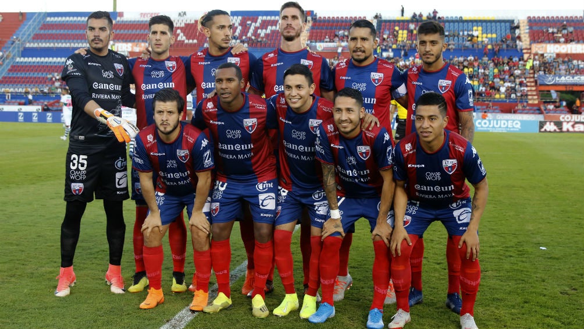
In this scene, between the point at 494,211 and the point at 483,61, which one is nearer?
the point at 494,211

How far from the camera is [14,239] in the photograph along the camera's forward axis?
271 inches

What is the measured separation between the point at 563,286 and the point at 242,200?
327 cm

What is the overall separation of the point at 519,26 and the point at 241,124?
46283mm

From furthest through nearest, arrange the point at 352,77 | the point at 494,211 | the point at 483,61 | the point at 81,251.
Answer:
the point at 483,61
the point at 494,211
the point at 81,251
the point at 352,77

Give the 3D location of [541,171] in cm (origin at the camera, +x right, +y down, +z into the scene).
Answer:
(642, 18, 1388)

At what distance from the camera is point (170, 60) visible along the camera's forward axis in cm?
550

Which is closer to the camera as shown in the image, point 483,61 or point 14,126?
point 14,126

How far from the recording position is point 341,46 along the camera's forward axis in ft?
141

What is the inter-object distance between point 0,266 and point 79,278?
96cm

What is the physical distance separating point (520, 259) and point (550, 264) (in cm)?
32

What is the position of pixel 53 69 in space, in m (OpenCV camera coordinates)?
(-20.79, -8.25, 46.91)

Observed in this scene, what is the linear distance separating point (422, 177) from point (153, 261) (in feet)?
8.16

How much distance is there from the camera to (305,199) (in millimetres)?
4969

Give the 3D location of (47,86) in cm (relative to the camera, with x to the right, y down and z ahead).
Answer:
(-1975, -629, 4350)

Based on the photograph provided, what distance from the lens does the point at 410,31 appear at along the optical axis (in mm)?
45875

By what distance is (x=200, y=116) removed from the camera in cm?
502

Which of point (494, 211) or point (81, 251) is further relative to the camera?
point (494, 211)

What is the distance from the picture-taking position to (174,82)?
18.0 feet

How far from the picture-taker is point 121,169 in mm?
5492

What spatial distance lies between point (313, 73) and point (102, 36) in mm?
2109

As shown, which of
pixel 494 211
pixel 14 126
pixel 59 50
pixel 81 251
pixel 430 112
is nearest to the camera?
pixel 430 112

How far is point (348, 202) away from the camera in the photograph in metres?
4.91
